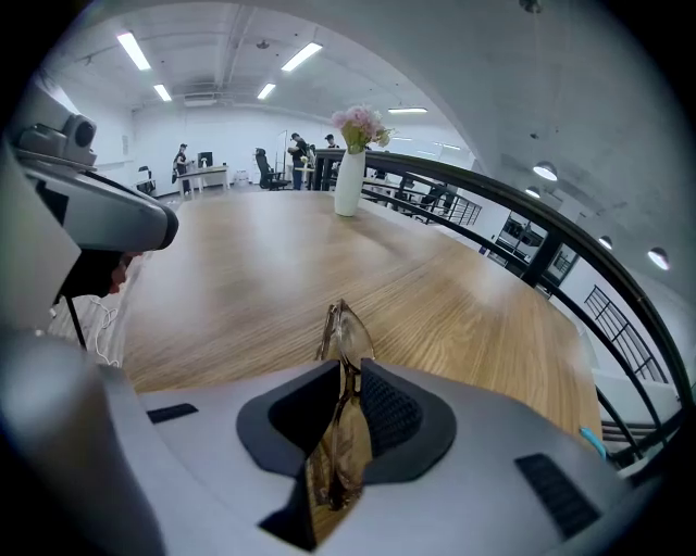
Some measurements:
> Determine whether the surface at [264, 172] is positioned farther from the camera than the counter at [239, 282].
Yes
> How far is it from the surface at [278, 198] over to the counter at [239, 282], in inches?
19.9 in
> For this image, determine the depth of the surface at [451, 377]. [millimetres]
127 mm
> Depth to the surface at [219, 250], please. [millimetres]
228 mm
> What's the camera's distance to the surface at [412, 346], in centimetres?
15.2 cm
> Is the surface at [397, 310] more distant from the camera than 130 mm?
Yes
